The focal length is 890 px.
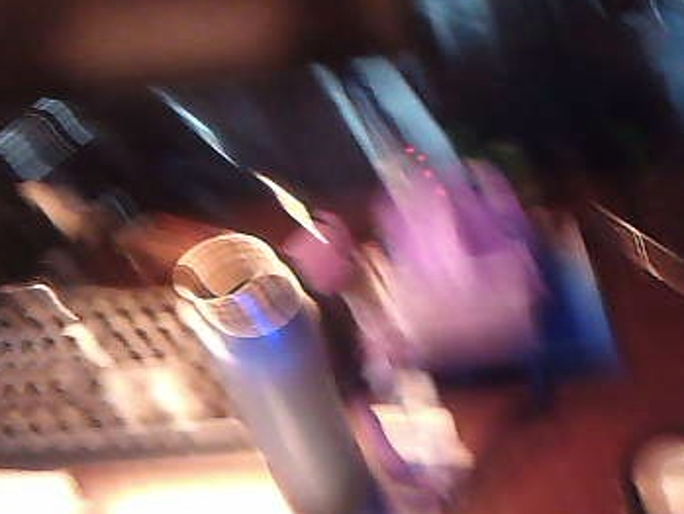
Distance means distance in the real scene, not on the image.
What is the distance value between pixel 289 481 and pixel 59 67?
0.433 meters

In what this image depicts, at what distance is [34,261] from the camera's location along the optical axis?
0.831 metres

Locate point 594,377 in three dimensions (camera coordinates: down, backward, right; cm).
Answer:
(9.0, -64.7, 18.7)

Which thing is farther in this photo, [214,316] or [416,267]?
[416,267]

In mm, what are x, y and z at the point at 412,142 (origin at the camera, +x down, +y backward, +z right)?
(-112, -864, 69)

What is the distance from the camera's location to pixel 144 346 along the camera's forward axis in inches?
29.36

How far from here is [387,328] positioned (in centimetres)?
72.1

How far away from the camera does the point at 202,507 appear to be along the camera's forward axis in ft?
2.135

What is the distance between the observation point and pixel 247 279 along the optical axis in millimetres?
532

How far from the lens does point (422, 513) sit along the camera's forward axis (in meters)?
0.599

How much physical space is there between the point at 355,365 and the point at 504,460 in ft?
0.473

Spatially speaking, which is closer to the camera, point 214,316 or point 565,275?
point 214,316

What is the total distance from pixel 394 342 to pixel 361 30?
0.861 ft

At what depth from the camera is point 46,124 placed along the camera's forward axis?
0.943 m

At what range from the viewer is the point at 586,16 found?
0.904m

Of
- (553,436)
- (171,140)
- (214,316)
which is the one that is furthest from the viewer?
(171,140)

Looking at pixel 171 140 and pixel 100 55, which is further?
pixel 171 140

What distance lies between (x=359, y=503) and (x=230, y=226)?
13.70 inches

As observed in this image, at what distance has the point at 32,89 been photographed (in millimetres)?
833

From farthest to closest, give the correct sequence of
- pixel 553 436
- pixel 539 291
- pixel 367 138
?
1. pixel 367 138
2. pixel 539 291
3. pixel 553 436

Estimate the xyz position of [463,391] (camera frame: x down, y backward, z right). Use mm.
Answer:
(102, -667, 92)

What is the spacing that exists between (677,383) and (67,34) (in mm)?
573

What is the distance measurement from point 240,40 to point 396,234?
8.77 inches
